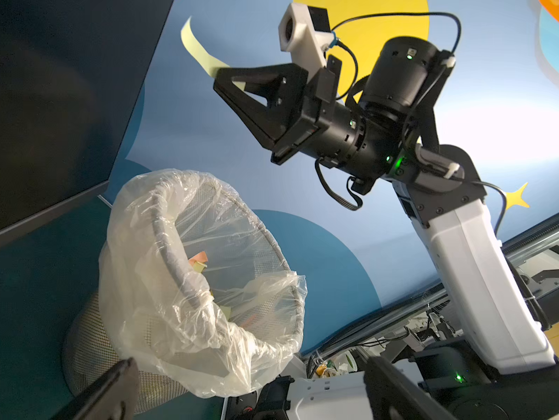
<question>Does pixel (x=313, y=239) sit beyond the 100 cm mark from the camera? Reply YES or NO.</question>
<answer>NO</answer>
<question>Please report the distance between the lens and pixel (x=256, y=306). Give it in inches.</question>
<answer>14.0 in, roughly.</answer>
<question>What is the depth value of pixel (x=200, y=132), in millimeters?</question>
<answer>Around 499 mm.</answer>
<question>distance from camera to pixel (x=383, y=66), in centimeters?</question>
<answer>Roughly 25.9 cm from the viewpoint.</answer>
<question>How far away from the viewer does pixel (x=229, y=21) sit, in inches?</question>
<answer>Its depth is about 16.8 in.</answer>
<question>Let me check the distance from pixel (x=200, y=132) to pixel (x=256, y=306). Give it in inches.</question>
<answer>I get 14.0 in.</answer>
